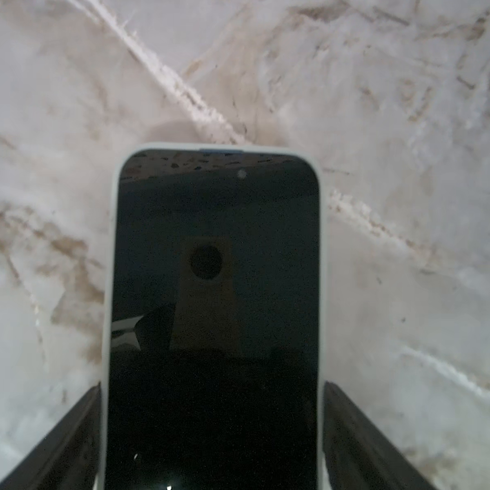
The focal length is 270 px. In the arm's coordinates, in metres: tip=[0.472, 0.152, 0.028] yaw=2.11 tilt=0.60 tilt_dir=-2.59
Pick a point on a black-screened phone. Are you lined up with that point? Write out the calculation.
Black-screened phone: pixel (213, 276)
Going straight down, the gripper lands at: (210, 398)
Error right in the picture ≈ 0.001 m
Error up in the picture ≈ 0.039 m
Picture right, in the arm's axes = (cos(yaw), sin(yaw)) = (cos(2.11), sin(2.11)) = (-0.513, 0.858)
Picture up, in the arm's axes = (-sin(yaw), cos(yaw)) = (-0.858, -0.513)
Move = error right × picture right + error up × picture up = 0.001 × (-0.513, 0.858) + 0.039 × (-0.858, -0.513) = (-0.034, -0.019) m
Goal = tip + move = (0.472, 0.152) + (-0.034, -0.019) = (0.438, 0.133) m
Length of the move = √((-0.034)² + (-0.019)²) = 0.039 m
Lined up (within 0.02 m)? 0.039 ≥ 0.02, so no
